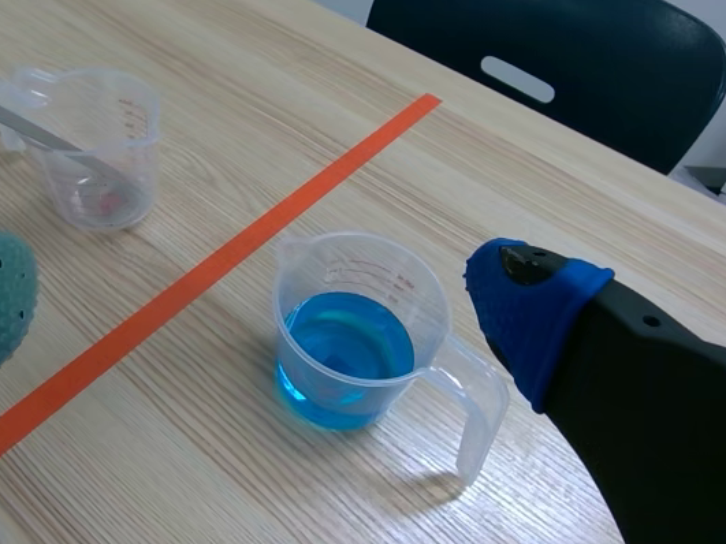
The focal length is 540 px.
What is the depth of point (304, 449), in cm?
31.2
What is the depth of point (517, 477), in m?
0.315
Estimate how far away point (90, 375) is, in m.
0.325
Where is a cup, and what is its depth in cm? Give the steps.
Position in the image: (363, 313)
Endpoints: (352, 428), (420, 258)
Span in the image = sqrt((420 - 352)**2 + (428 - 258)**2) = 183 px
Physical span ~ 10.6 cm
Distance from the camera = focal length * physical span / span in the image = 540 * 10.6 / 183 = 31.3 cm
